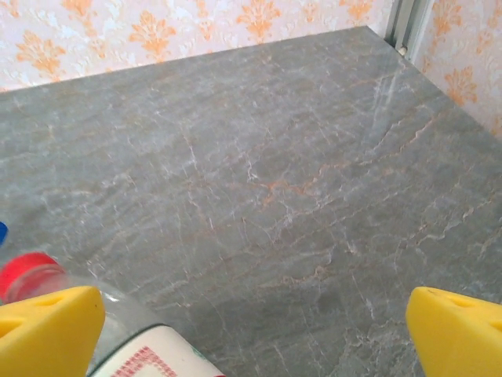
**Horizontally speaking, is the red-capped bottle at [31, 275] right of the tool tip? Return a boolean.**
false

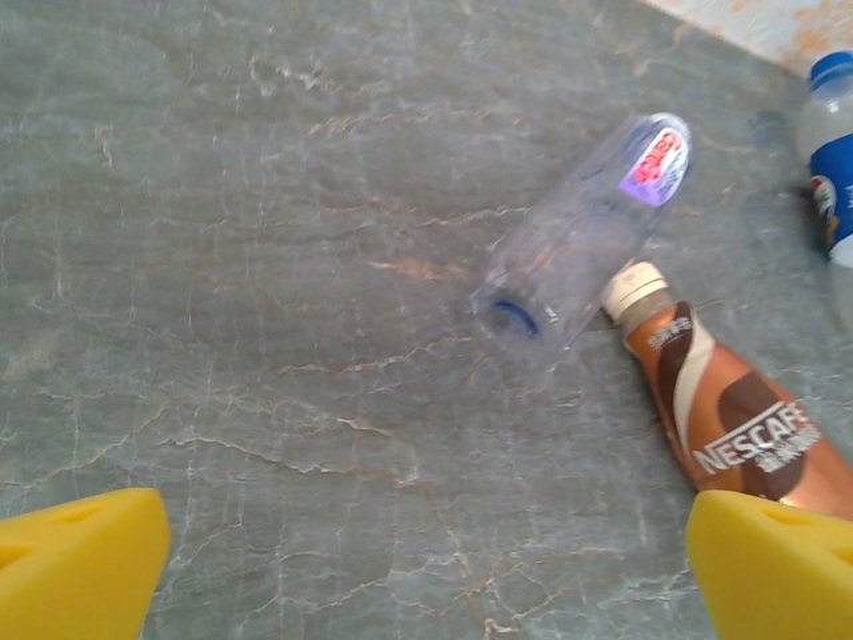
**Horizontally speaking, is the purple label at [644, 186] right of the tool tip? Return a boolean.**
true

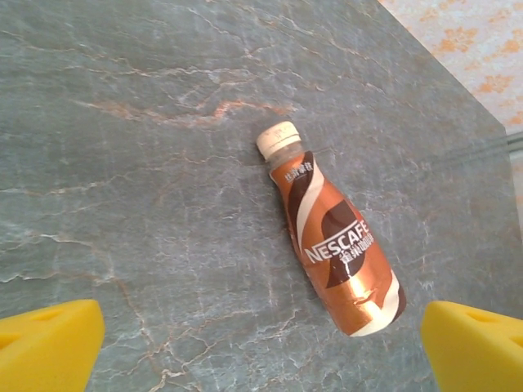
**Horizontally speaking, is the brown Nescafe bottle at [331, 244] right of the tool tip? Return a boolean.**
true

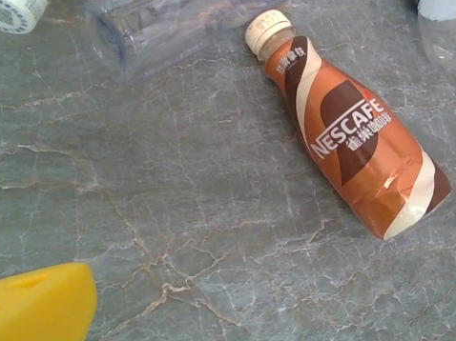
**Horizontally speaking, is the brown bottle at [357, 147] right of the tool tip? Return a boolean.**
true

